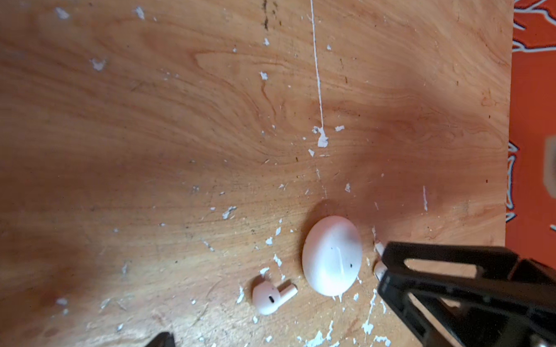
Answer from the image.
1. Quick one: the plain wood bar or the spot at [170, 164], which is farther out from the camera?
Not visible
2. I want to know how far the spot at [95, 295] is from the camera. Use m. Number only.
0.115
3. Where in the image do you see the closed white oval charging case, and how far from the camera (in m)?
[332, 255], 0.171 m
4. Depth to the spot at [541, 315], please. Use m. Number only.
0.111
